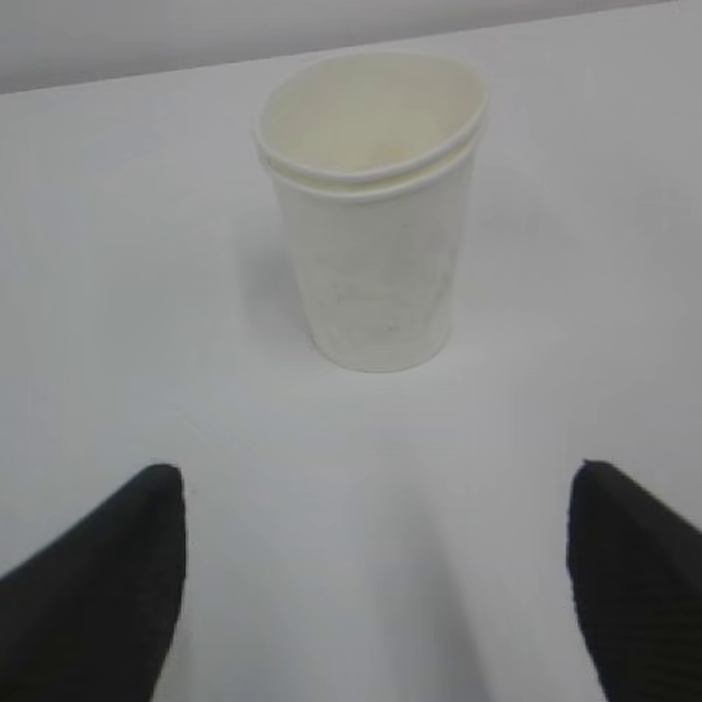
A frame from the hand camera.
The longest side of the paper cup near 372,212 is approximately 10 cm.
